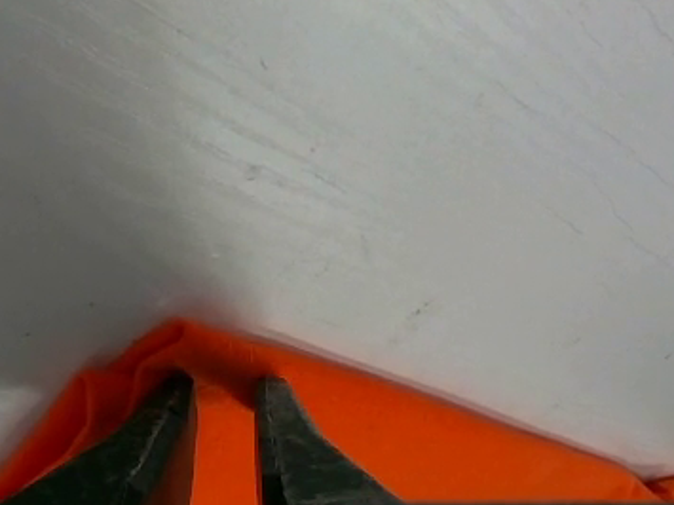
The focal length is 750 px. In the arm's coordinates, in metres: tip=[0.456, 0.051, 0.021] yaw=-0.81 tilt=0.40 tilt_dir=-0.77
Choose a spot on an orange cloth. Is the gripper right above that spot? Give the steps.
Orange cloth: pixel (437, 452)
Where the gripper would land: (218, 387)
Offset right in the image ≈ 0.066 m
Offset up in the image ≈ -0.071 m
Image right, in the arm's axes = (cos(yaw), sin(yaw)) = (cos(-0.81), sin(-0.81)) = (0.689, -0.724)
Image up, in the arm's axes = (-sin(yaw), cos(yaw)) = (0.724, 0.689)
Move = offset right × image right + offset up × image up = 0.066 × (0.689, -0.724) + (-0.071) × (0.724, 0.689) = (-0.006, -0.097) m
Goal = tip + move = (0.456, 0.051) + (-0.006, -0.097) = (0.450, -0.046) m
Distance to move = √((-0.006)² + (-0.097)²) = 0.097 m
Lined up (within 0.02 m)? 0.097 ≥ 0.02, so no
